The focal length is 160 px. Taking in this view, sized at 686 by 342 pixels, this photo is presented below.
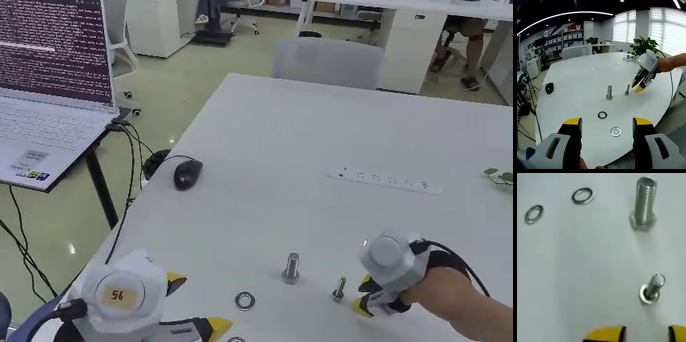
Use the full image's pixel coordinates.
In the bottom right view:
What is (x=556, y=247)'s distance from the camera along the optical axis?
0.198 meters

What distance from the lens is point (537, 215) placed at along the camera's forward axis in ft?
0.757

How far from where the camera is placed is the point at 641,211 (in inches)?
6.45

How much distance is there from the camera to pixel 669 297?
149 millimetres

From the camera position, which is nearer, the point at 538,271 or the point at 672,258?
the point at 672,258

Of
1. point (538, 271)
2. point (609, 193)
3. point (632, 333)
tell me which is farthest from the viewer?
point (609, 193)

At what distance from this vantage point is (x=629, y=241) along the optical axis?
184 mm

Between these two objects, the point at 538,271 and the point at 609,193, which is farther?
the point at 609,193

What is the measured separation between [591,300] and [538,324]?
0.071 metres

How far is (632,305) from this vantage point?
6.01 inches

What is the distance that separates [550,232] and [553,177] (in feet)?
0.435

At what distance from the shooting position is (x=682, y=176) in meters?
0.223

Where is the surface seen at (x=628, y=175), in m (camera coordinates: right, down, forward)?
(0.038, -0.137, 0.237)

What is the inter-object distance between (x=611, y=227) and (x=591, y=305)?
9.7cm

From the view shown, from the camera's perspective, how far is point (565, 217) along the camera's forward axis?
21.6 centimetres

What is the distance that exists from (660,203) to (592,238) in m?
0.106

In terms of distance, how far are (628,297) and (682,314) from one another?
0.059 meters

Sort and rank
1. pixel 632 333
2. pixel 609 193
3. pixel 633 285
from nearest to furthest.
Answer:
pixel 632 333, pixel 633 285, pixel 609 193

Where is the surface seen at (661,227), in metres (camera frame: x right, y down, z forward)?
(0.074, -0.038, 0.185)

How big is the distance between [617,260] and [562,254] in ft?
0.222

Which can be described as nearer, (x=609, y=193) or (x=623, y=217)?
(x=623, y=217)

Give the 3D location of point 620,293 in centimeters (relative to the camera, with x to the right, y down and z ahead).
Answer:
(1.9, 3.8, 16.0)

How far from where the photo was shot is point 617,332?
3.73 inches
